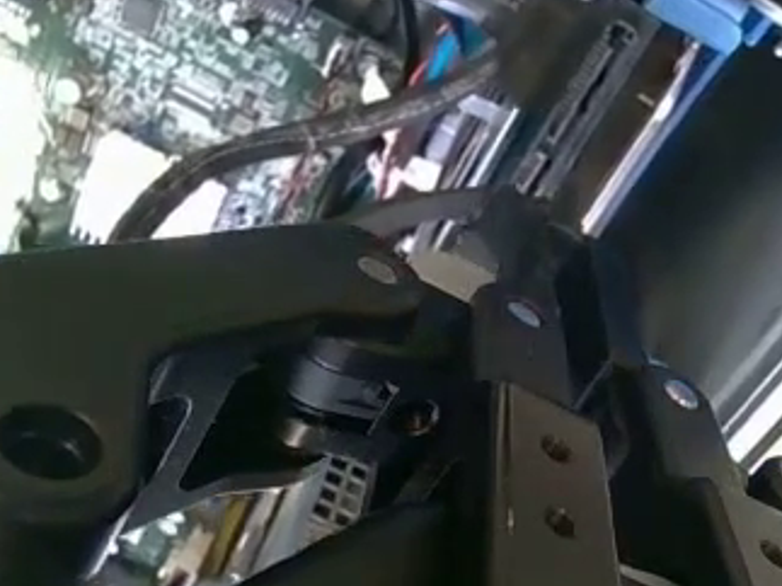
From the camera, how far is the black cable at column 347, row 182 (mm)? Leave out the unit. 283
